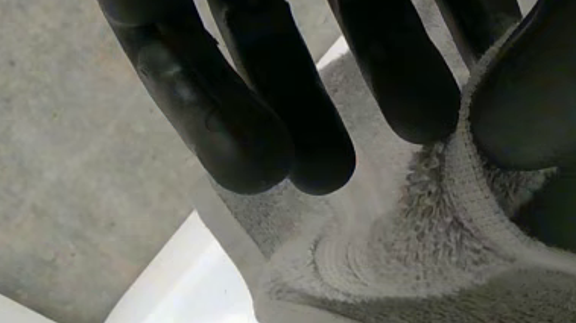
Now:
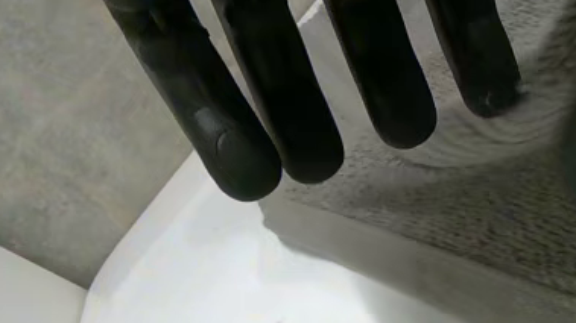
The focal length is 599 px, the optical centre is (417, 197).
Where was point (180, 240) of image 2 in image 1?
[187, 299]
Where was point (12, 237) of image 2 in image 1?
[19, 287]
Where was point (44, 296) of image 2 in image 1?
out of view
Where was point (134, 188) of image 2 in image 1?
[141, 239]
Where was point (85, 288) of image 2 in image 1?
out of view
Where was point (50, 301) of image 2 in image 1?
out of view
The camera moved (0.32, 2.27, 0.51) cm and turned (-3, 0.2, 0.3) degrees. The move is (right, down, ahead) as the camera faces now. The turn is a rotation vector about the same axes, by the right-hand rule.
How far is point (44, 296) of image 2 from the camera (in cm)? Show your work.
Match in image 1: out of view, so can't triangulate
Depth ≈ 57.6 cm
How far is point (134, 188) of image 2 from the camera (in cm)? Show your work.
Match in image 1: (141, 239)
Lens distortion: small
Without the rotation = (141, 239) rotated by (3, -0.2, -0.3) degrees = (139, 209)
Parallax in y = 209 - 188 = 21 px
Pixels from centre = 209 - 197 = 12 px
Depth = (focal length * move down - pixels from centre * move ahead) / parallax = (599 * 2.27 - 12 * 0.51) / 21 = (1359.73 - 6.12) / 21 = 1353.61 / 21 = 64.5 cm
